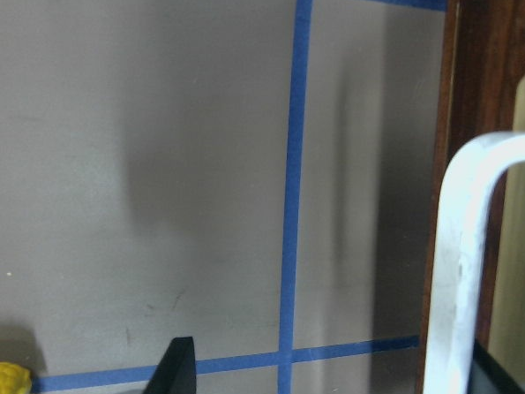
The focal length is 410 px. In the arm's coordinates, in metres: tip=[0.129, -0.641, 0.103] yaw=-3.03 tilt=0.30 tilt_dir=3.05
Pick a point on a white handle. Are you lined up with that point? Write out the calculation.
White handle: at (459, 275)
Going straight down, the gripper lands at: (257, 260)
Error right in the picture ≈ 0.037 m
Error up in the picture ≈ 0.035 m (as if seen from straight overhead; perspective puts the point's pixel below the landing spot)
Picture right, in the arm's axes = (cos(yaw), sin(yaw)) = (cos(-3.03), sin(-3.03)) = (-0.994, -0.111)
Picture up, in the arm's axes = (-sin(yaw), cos(yaw)) = (0.111, -0.994)
Move = error right × picture right + error up × picture up = 0.037 × (-0.994, -0.111) + 0.035 × (0.111, -0.994) = (-0.033, -0.039) m
Goal = tip + move = (0.129, -0.641) + (-0.033, -0.039) = (0.096, -0.680) m
Distance to move = √((-0.033)² + (-0.039)²) = 0.051 m
Lined up (within 0.02 m)? 0.051 ≥ 0.02, so no
